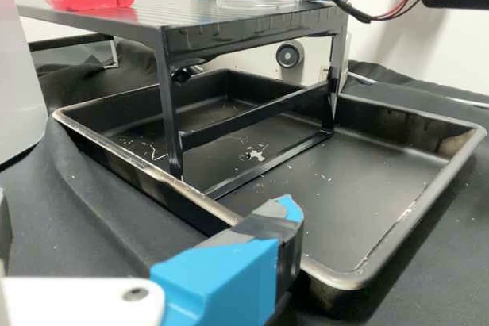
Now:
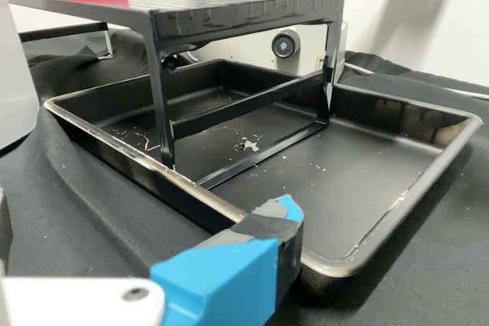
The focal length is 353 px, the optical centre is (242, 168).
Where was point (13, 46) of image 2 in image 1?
[23, 57]
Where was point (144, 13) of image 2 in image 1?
[156, 28]
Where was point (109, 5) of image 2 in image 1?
[119, 19]
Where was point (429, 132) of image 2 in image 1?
[434, 142]
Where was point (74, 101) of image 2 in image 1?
[82, 112]
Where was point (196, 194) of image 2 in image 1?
[204, 205]
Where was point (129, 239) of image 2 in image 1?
[139, 249]
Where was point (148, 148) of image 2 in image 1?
[154, 158]
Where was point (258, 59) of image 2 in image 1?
[262, 68]
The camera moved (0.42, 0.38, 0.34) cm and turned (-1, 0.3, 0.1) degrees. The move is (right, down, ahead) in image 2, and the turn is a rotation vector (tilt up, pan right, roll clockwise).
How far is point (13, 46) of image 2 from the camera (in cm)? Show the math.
Same point in image 1: (23, 57)
Lens distortion: too large to triangulate
Depth by eye ≈ 37.6 cm
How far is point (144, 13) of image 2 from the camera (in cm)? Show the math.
Same point in image 1: (156, 28)
Lens distortion: small
With the camera's turn undone = (156, 28) rotated by (1, -0.3, -0.1) degrees = (153, 21)
Shift in x = 153 − 144 = 9 px, too small to triangulate
Depth by eye ≈ 22.9 cm
